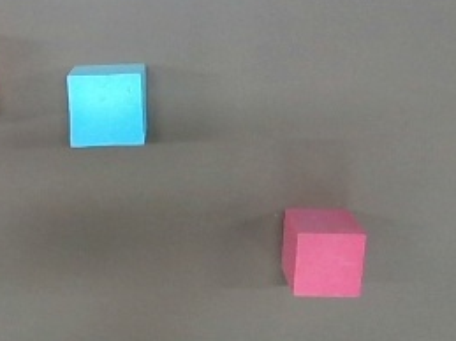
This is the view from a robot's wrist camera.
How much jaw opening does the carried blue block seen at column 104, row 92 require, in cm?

It measures about 6.0 cm.

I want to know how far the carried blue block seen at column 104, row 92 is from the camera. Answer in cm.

54.0 cm, roughly.

